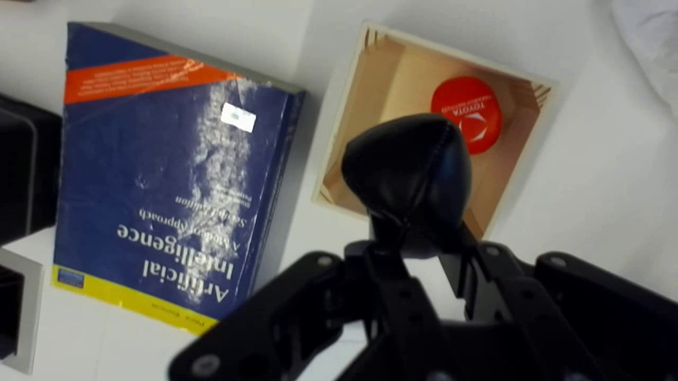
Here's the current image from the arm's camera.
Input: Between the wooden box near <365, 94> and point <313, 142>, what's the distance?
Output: My estimate is 0.061 m.
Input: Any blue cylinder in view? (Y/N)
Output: N.
